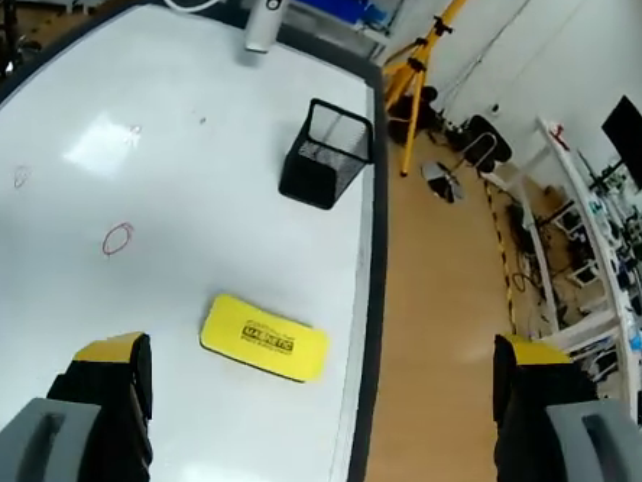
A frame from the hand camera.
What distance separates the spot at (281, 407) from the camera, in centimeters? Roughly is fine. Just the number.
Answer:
25
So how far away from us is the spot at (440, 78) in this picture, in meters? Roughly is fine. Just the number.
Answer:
2.17
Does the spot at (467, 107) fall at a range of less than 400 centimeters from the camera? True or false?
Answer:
true
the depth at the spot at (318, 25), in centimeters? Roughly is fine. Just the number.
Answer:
174
